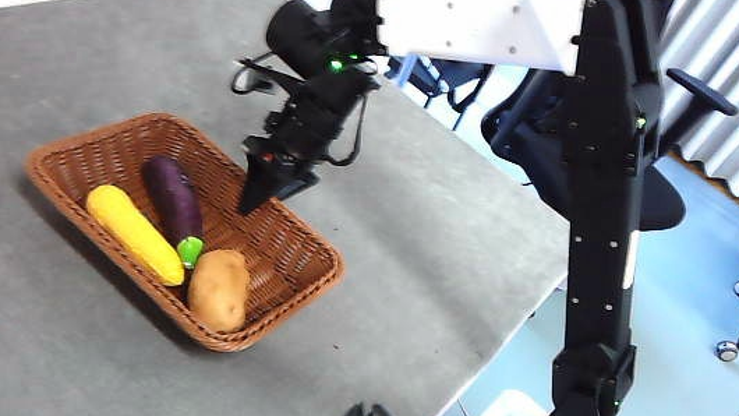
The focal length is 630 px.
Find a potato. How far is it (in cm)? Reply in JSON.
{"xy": [218, 289], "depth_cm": 60.7}
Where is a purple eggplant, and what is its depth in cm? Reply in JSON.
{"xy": [170, 191], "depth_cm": 68.7}
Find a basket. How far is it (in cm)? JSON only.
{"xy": [294, 265], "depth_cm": 69.4}
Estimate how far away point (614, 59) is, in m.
0.43
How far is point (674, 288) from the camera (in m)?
2.38
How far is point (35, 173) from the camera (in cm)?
60.4
